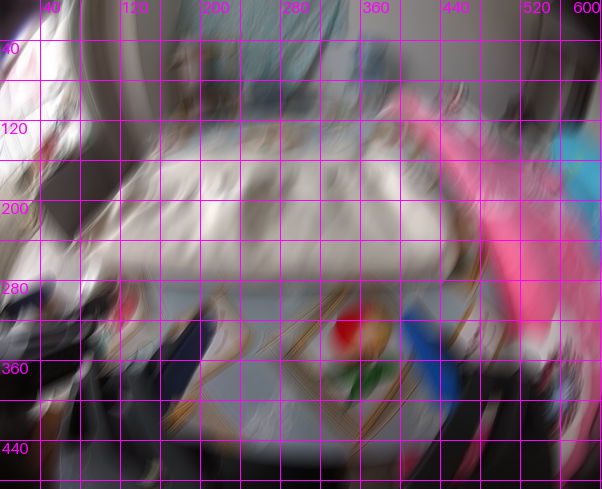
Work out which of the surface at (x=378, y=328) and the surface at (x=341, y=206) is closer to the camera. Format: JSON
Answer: {"value": "surface at (x=378, y=328)"}
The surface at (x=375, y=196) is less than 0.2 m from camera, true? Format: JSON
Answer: {"value": false}
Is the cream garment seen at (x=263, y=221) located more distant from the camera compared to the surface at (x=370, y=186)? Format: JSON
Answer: {"value": false}
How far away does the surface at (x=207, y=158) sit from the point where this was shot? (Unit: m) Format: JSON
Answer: {"value_m": 0.336}
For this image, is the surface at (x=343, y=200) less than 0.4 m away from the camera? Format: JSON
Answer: {"value": true}
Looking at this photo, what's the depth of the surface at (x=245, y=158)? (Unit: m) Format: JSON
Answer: {"value_m": 0.330}
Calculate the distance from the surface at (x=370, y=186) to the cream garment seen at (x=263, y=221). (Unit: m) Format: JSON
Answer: {"value_m": 0.163}
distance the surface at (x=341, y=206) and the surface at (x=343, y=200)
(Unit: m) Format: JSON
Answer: {"value_m": 0.016}
